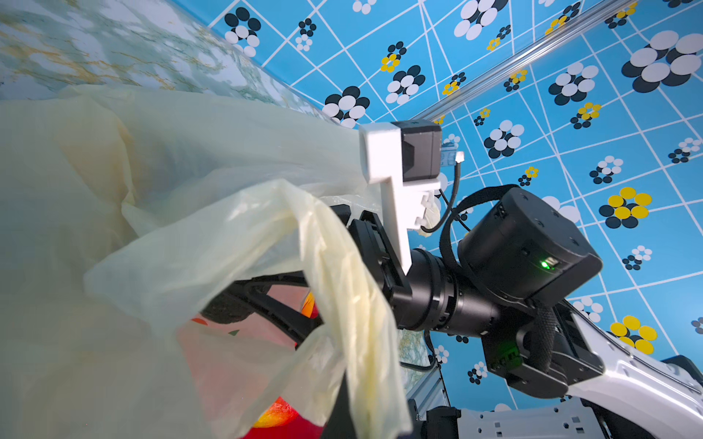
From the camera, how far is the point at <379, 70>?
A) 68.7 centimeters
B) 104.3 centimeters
A)
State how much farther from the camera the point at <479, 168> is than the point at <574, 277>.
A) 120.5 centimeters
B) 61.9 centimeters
B)
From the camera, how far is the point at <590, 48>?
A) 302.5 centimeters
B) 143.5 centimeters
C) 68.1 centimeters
C)
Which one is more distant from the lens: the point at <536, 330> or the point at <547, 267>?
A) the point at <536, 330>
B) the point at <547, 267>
A)
